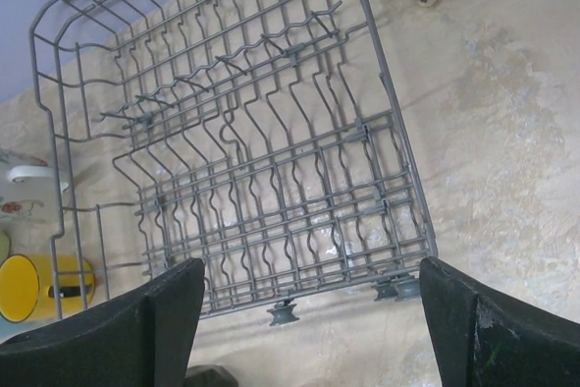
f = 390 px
fingers to the rack seen at (248, 181) forward along the tool axis (mm) ... 261
L/R of the rack seen at (248, 181) w.r.t. gripper ... left
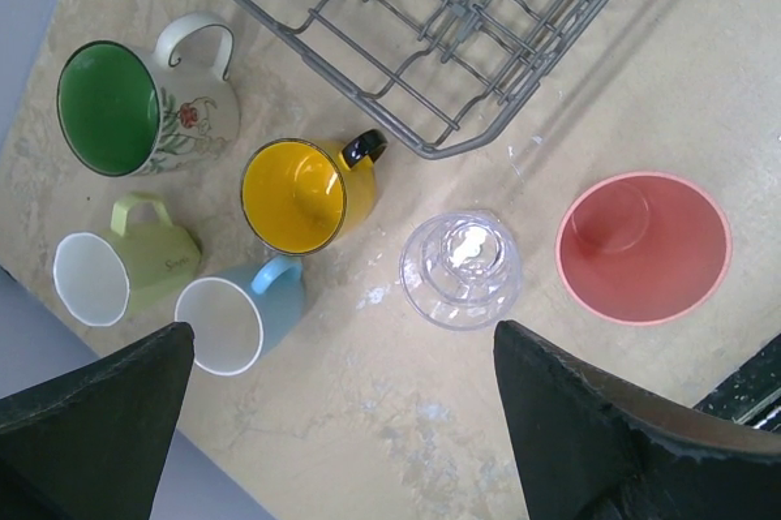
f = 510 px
fingers to the green-inside white mug seen at (142, 106) forward along the tool axis (mm) ... 329
L/R of the green-inside white mug seen at (142, 106) w.r.t. gripper ... left
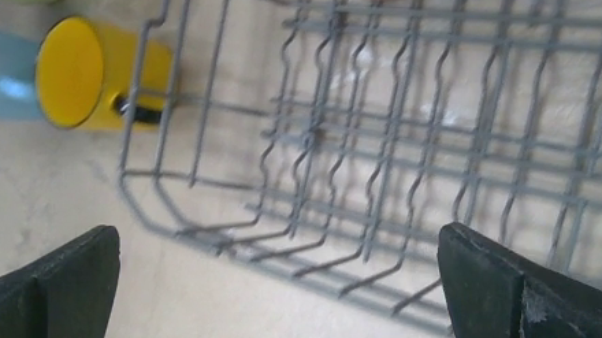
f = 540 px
fingers to the rack seen at (382, 130) forward along the tool axis (mm) ... 175
L/R of the rack seen at (382, 130) w.r.t. gripper ... right
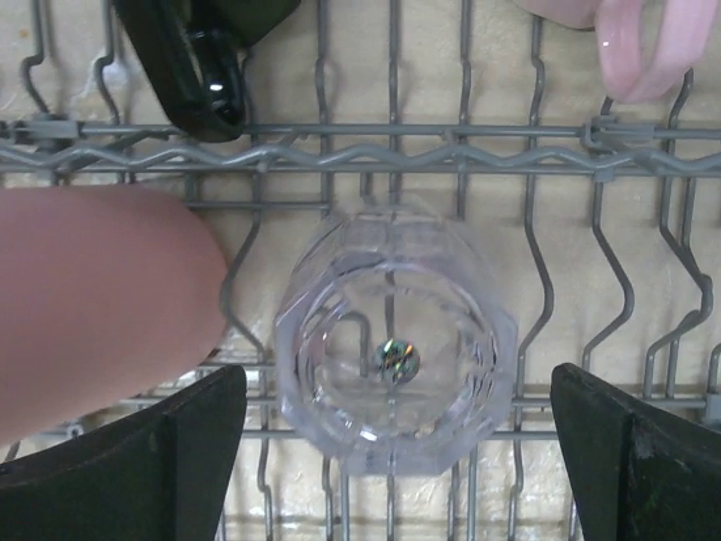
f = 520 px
fingers to the dish rack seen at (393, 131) forward along the tool axis (mm) ... 113
L/R of the salmon tumbler w.r.t. gripper ... left
